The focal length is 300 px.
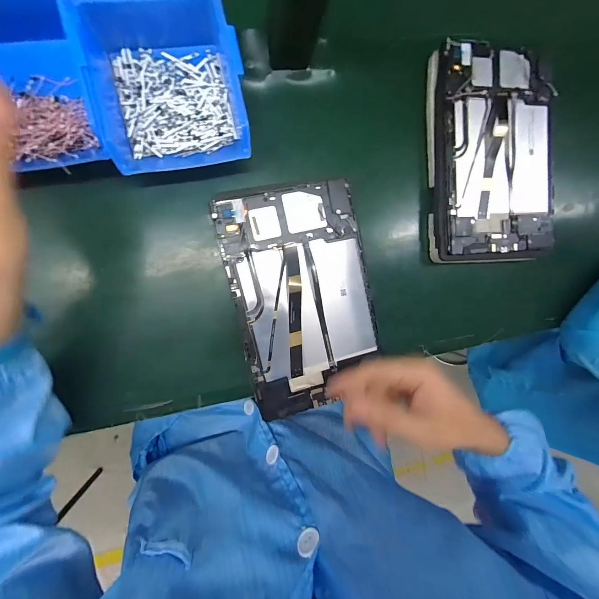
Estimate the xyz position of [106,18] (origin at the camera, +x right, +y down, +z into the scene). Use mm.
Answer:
(-176, -257, 268)

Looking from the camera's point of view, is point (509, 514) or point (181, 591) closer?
point (181, 591)

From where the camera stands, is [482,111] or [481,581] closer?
[481,581]

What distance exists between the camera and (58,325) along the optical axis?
330 mm

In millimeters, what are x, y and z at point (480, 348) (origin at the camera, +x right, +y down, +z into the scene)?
(506, 136, 825)

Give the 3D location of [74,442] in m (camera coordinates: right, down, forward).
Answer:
(-0.722, 0.455, 0.956)

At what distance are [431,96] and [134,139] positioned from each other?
0.336 metres

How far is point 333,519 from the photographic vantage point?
0.258 meters

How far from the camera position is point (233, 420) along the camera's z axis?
42.7 cm

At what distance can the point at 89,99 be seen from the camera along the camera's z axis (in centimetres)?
23.7

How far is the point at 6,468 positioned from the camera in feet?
0.758

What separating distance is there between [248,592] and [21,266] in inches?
10.88

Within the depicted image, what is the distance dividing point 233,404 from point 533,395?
0.702 metres

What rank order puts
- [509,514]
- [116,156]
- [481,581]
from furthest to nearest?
[509,514] > [116,156] > [481,581]

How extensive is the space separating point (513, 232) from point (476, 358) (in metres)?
0.608

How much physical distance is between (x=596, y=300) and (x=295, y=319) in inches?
15.46

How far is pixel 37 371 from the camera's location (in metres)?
0.241

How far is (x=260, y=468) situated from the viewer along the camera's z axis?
0.330 meters

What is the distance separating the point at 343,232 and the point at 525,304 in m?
0.395

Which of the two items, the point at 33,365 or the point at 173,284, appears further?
the point at 173,284

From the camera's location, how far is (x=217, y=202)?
298mm

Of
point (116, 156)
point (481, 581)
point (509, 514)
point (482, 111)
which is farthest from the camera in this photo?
point (482, 111)

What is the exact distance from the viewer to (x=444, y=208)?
1.132ft
